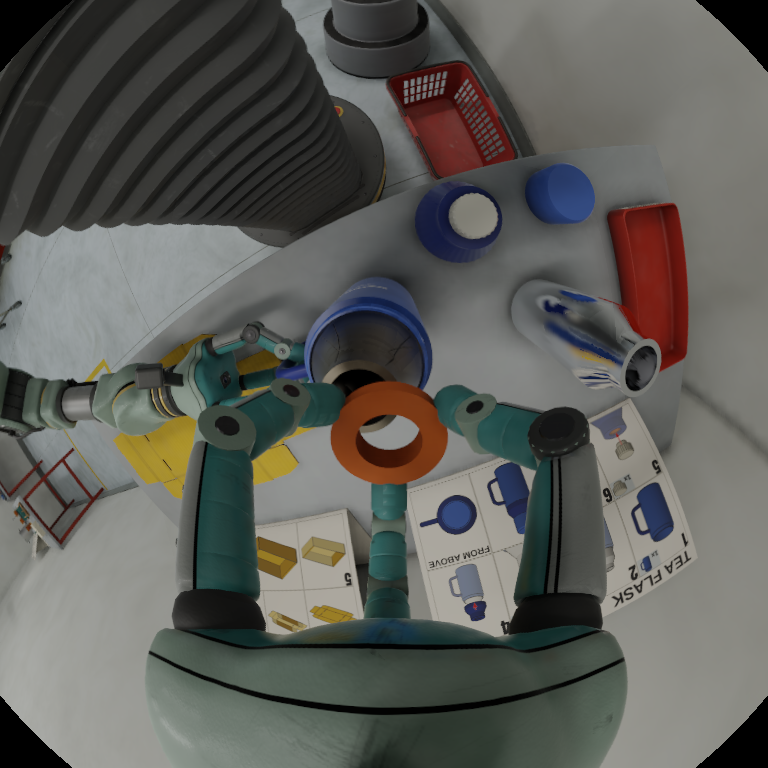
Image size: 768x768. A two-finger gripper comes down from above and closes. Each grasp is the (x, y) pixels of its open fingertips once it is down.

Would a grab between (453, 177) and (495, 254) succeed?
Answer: Yes

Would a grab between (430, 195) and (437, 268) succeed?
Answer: No

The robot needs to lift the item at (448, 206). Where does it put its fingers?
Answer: [[433, 184], [478, 264]]

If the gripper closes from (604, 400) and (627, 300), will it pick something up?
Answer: Yes

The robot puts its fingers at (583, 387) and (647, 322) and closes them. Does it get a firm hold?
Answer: Yes

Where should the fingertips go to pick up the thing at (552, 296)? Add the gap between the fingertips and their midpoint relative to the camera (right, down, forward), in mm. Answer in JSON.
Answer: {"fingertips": [[611, 297], [617, 396]], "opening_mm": 89, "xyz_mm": [183, -26, 184]}

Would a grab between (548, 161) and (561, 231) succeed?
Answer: Yes

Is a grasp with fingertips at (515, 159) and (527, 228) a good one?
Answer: No

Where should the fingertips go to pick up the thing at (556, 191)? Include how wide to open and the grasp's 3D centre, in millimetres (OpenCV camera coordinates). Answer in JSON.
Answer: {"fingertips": [[543, 160], [568, 231]], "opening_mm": 90, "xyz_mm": [199, -216, 254]}

